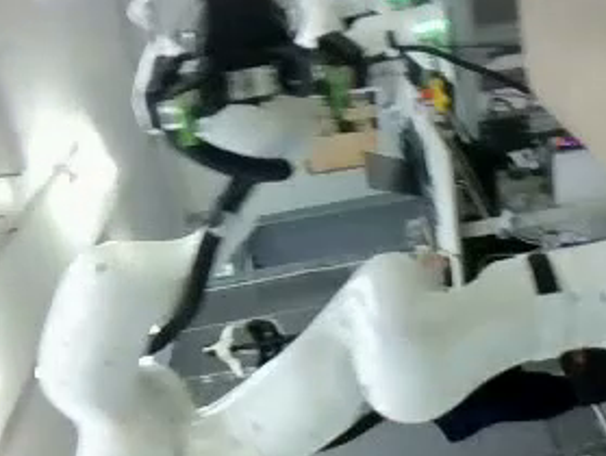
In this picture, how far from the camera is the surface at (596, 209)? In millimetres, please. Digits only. 2179
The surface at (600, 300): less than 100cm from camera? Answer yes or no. yes
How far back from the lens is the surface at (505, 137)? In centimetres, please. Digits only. 215.7
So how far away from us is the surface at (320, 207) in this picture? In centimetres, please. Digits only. 601.8
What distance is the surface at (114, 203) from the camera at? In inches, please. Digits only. 184.7
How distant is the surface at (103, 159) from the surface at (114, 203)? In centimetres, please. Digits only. 27.6
